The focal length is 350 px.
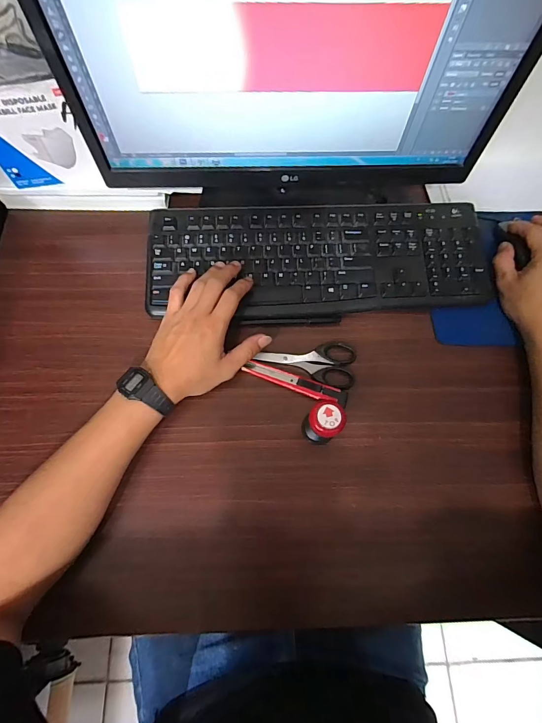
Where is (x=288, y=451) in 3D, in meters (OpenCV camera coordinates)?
(0.020, 0.105, 0.406)

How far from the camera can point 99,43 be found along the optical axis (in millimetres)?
297

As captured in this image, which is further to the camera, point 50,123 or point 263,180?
point 263,180

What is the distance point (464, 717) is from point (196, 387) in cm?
123.0

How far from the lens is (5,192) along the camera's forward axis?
1.514 feet

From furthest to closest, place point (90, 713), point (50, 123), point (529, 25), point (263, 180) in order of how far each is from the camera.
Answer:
point (90, 713) > point (263, 180) > point (50, 123) > point (529, 25)

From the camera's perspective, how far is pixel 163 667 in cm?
45.4

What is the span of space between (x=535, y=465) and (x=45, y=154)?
66.2cm

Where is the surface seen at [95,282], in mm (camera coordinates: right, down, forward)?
(-234, -105, 466)

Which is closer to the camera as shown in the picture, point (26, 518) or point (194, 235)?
point (26, 518)

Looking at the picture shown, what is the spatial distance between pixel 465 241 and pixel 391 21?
26.3 centimetres

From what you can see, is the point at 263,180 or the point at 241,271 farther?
the point at 263,180

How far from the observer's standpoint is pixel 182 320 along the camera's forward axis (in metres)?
0.387

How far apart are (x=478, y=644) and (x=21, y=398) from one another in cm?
125.4

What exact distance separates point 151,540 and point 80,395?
18.4 cm

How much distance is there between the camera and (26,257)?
1.539 ft

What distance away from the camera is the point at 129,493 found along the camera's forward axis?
37.5cm

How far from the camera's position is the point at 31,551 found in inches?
11.81

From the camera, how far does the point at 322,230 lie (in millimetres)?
461

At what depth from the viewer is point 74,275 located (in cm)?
46.4

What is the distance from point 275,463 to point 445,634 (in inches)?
40.75

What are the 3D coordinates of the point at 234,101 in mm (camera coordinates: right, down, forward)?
(-36, -253, 341)

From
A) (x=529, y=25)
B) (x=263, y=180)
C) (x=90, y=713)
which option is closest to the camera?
(x=529, y=25)
